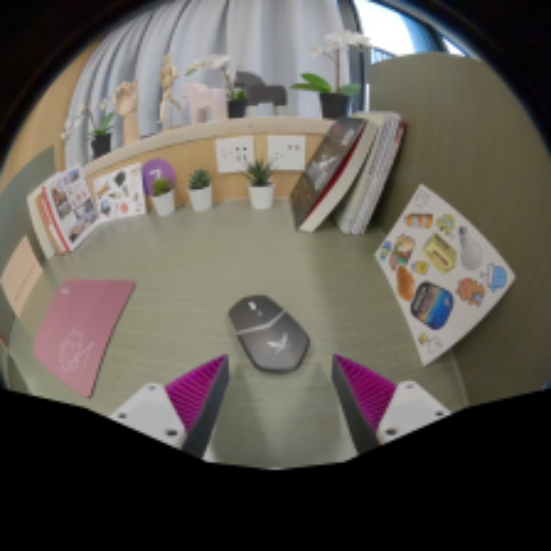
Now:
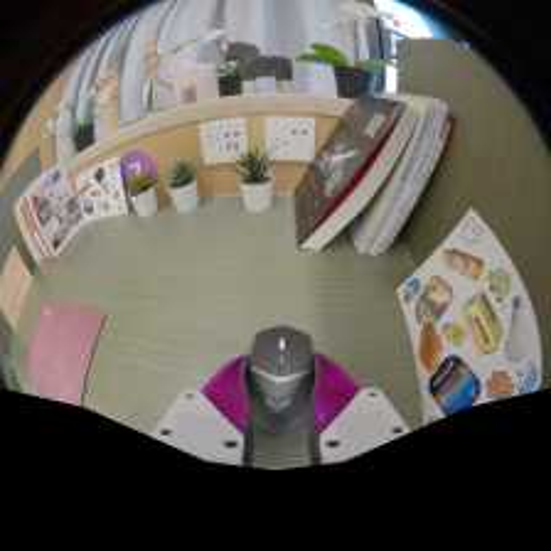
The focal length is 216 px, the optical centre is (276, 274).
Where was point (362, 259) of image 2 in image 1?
[347, 237]
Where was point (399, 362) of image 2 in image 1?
[383, 298]
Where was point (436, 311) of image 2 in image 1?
[405, 257]
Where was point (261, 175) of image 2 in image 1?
[265, 180]
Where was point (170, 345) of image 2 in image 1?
[202, 294]
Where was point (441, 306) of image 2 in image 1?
[407, 253]
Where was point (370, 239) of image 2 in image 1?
[350, 221]
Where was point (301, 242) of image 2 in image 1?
[298, 226]
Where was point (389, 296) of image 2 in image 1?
[369, 258]
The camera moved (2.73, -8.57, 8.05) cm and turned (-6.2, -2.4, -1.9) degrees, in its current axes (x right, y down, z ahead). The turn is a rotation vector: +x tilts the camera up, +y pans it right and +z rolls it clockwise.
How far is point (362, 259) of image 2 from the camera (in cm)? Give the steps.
Match in image 1: (347, 237)
Lens distortion: too large to triangulate
Depth by eye ~ 29.2 cm
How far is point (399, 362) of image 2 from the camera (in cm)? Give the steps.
Match in image 1: (383, 298)
Lens distortion: too large to triangulate
Depth by eye ~ 18.9 cm
